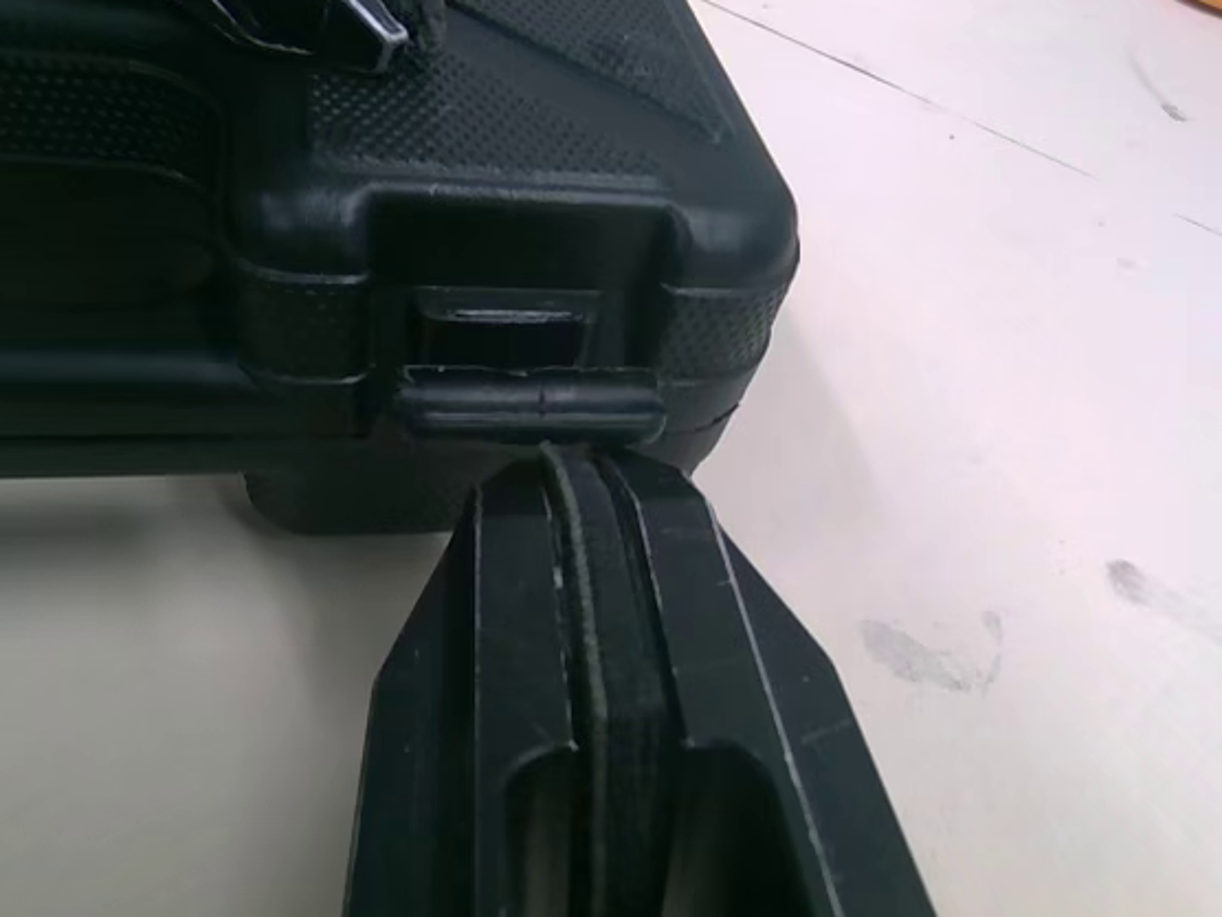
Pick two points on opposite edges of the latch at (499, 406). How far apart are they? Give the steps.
Physical span ≈ 2.8 cm
Edge pixels: (392, 405), (664, 409)
Span in the image = √((664 - 392)² + (409 - 405)²) = 272 px
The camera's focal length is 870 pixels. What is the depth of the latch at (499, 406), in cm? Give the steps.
Distance from the camera = focal length · physical span / span in the image = 870 · 2.8 / 272 = 9.0 cm
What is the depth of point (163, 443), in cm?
9.1
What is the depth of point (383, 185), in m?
0.080
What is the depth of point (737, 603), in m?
0.066
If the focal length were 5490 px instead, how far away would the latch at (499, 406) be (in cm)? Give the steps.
Distance from the camera = focal length · physical span / span in the image = 5490 · 2.8 / 272 = 56.5 cm
